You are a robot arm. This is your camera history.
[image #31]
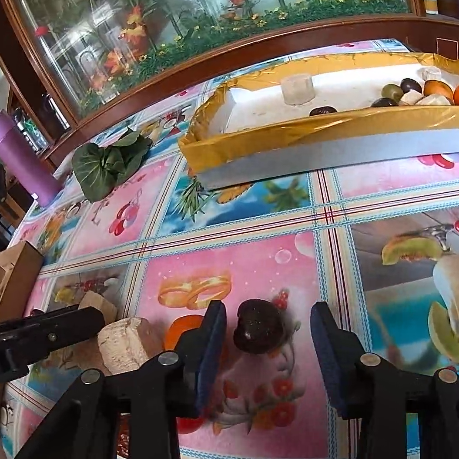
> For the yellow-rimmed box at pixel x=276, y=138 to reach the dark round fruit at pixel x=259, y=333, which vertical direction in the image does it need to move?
down
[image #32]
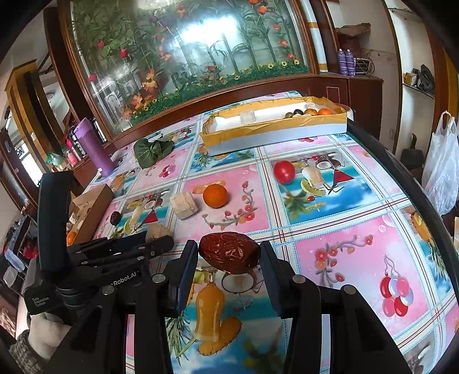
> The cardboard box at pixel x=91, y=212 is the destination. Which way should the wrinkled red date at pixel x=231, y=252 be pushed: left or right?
left
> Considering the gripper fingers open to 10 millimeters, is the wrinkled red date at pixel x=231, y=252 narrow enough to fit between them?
nope
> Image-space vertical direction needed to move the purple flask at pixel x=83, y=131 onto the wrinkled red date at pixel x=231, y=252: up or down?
down
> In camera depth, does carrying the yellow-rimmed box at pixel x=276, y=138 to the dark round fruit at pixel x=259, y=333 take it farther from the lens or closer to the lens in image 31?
closer
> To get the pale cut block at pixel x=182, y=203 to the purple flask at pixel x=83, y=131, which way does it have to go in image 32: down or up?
up
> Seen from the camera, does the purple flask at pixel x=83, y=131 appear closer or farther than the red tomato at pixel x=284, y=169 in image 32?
farther
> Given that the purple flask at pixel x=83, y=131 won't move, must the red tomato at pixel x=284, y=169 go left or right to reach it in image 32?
left
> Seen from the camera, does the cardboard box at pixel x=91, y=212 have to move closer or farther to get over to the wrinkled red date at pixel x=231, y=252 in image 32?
closer
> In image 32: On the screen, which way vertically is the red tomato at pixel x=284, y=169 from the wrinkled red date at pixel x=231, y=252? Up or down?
up
